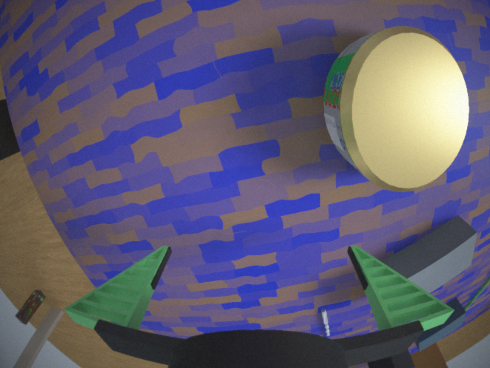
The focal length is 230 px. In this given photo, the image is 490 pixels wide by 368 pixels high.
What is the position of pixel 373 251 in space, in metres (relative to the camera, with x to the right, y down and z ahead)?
(0.101, 0.054, 0.158)

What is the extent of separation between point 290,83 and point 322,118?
0.027m

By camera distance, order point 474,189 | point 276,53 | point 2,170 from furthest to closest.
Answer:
point 2,170
point 474,189
point 276,53

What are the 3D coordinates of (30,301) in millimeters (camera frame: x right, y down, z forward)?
(-2001, 1099, 1270)

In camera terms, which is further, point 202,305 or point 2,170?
point 2,170

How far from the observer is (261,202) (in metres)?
0.144

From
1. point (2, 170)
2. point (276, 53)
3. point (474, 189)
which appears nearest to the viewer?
point (276, 53)

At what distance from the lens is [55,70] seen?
0.365 feet

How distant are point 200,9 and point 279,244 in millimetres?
156

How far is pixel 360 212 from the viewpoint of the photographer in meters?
0.144

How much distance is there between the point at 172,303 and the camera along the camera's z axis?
0.193 metres

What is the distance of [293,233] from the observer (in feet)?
0.500

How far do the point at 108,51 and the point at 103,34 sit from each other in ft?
0.043

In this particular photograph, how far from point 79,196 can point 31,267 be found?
216.5 centimetres

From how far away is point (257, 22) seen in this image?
10.1 cm

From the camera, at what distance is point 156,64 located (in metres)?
0.112

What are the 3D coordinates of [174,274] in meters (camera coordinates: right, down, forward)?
(-0.059, 0.076, 0.176)

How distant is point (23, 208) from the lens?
1.016 metres

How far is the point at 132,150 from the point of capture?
13.4 cm

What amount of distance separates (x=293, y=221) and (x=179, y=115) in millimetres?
98

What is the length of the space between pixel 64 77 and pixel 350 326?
1.136 ft

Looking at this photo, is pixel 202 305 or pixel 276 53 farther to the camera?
pixel 202 305
